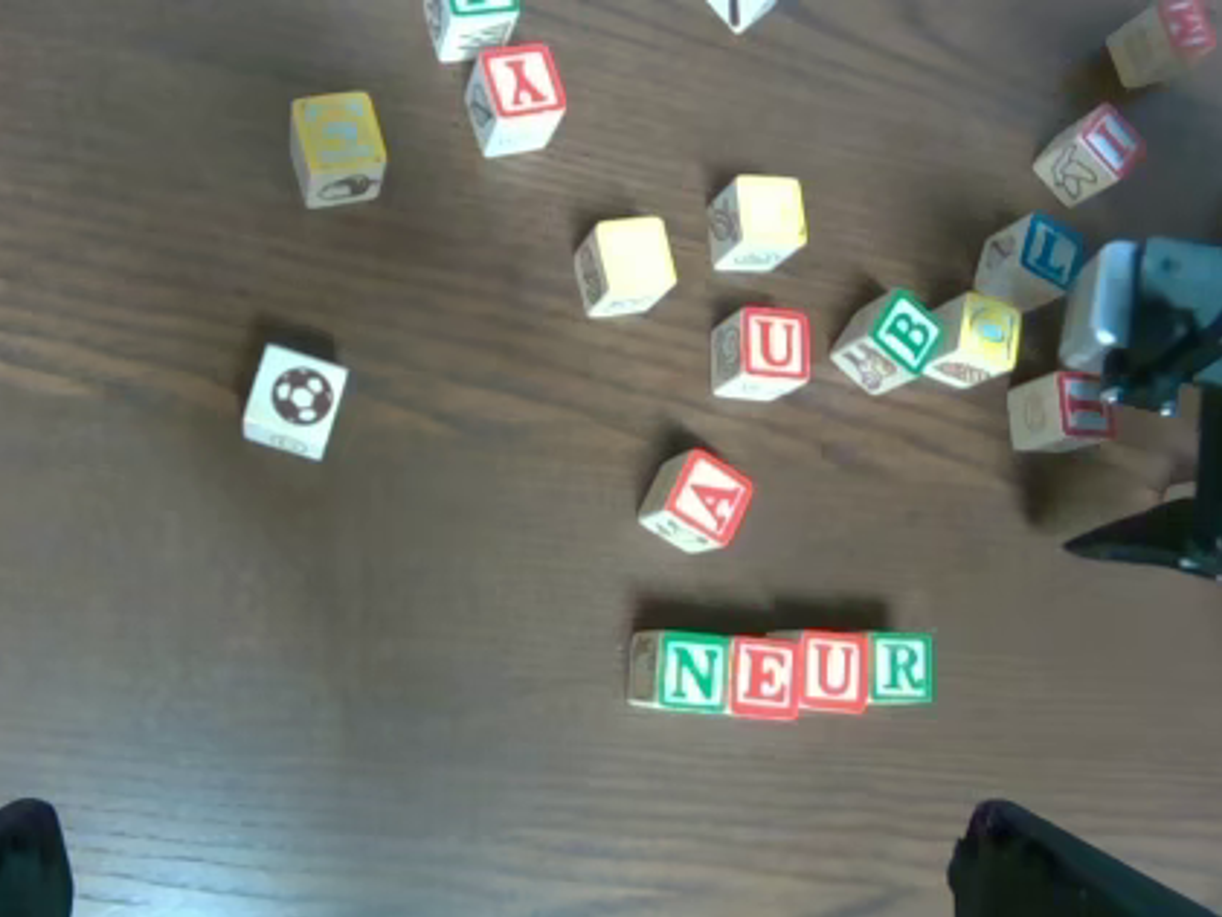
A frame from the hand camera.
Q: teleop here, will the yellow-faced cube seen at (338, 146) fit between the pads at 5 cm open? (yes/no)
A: Yes.
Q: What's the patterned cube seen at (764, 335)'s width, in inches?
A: Maybe 1.5 in.
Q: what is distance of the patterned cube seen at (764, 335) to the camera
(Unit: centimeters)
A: Maybe 38.7 cm.
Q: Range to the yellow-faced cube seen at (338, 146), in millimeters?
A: 354 mm.
